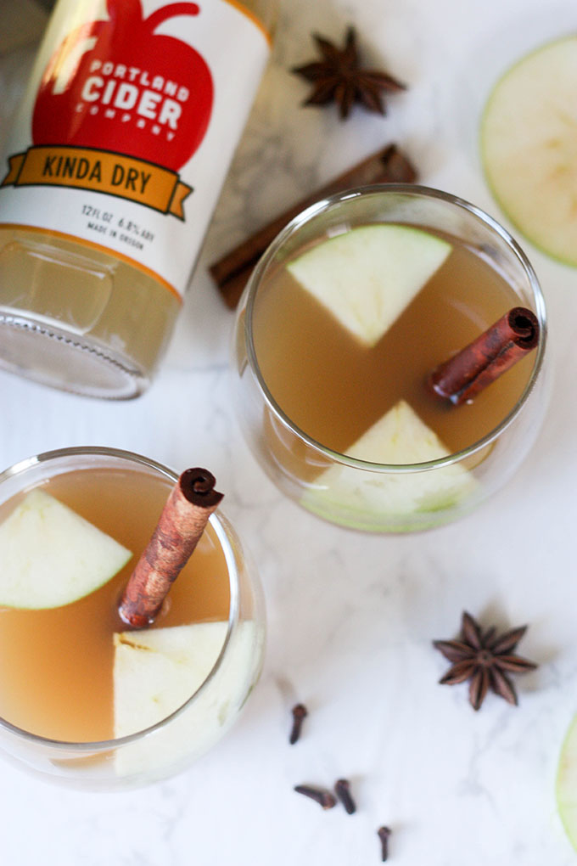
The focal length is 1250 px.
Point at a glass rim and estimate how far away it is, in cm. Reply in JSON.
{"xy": [415, 194], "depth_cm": 35.7}
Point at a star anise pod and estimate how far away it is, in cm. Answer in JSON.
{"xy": [345, 78], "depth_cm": 41.3}
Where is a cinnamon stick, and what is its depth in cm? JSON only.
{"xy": [260, 240], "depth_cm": 40.8}
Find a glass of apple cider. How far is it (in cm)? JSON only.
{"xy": [383, 356], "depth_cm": 36.7}
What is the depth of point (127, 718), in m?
0.343
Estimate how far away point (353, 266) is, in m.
0.369
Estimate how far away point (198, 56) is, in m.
0.361
